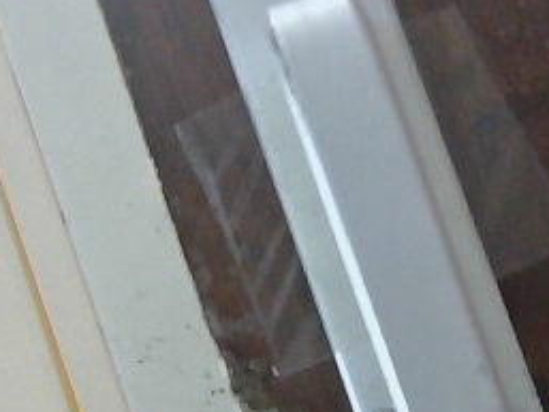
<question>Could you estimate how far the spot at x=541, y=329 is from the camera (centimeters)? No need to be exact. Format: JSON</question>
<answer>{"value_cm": 17}</answer>
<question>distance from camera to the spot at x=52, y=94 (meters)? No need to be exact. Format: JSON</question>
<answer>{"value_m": 0.25}</answer>
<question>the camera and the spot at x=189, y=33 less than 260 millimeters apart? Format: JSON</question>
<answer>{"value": true}</answer>
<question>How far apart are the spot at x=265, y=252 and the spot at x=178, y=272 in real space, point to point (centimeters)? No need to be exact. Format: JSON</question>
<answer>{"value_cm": 8}</answer>
